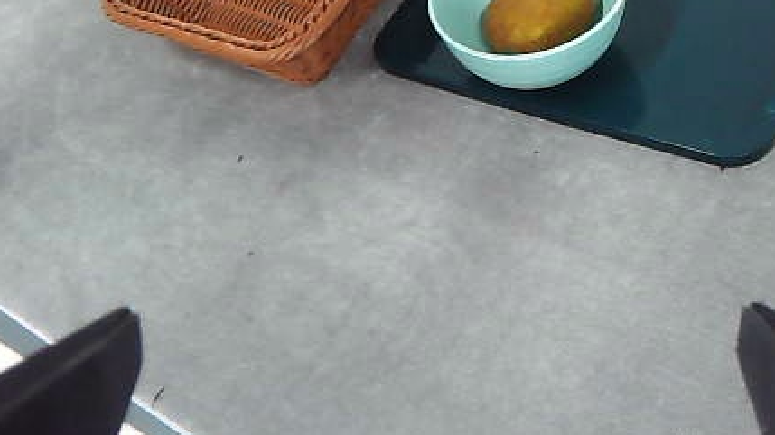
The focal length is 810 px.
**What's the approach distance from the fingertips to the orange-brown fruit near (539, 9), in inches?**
14.7

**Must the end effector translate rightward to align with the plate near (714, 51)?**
yep

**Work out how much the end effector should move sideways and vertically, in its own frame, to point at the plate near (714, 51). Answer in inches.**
6.5 to the right and 2.2 down

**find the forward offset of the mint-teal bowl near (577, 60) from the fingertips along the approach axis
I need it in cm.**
32.9

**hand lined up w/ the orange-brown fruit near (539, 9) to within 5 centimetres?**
nope

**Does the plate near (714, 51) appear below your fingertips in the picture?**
nope

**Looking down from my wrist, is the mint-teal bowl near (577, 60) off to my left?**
nope

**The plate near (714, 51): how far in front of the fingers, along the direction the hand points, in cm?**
36.9

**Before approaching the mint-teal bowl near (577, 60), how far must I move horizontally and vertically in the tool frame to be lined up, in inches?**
3.0 to the right and 2.0 down

